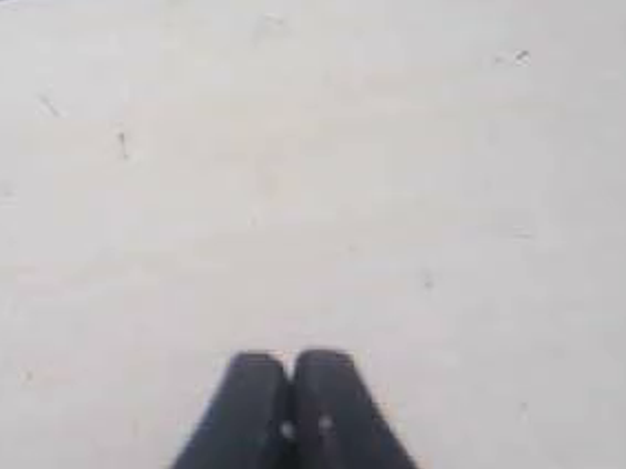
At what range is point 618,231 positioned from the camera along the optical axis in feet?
1.322

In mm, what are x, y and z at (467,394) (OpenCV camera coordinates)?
(50, 51, 356)

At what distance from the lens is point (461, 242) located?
1.352 feet

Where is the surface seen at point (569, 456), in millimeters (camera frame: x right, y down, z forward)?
(76, 65, 332)

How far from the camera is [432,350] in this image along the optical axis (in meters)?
0.373

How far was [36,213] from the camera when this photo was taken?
46.9cm

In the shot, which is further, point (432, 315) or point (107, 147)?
point (107, 147)

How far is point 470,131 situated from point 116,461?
205 mm

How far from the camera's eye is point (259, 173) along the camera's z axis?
46.6 centimetres

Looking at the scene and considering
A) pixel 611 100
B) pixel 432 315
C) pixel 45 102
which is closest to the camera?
pixel 432 315

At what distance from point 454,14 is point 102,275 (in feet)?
0.757

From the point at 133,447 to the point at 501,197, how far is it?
17.0 cm

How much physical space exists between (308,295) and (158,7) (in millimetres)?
265

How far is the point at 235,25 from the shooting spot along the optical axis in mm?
572

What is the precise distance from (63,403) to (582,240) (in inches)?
7.66

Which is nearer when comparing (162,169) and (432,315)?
(432,315)

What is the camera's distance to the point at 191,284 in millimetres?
418

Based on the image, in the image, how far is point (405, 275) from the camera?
40.3 centimetres

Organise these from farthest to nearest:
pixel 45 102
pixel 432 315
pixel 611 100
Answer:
pixel 45 102 > pixel 611 100 > pixel 432 315

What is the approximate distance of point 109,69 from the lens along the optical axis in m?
0.558

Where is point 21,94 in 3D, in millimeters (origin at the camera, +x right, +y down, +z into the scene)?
(-149, -72, 552)

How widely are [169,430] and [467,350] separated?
0.102 metres
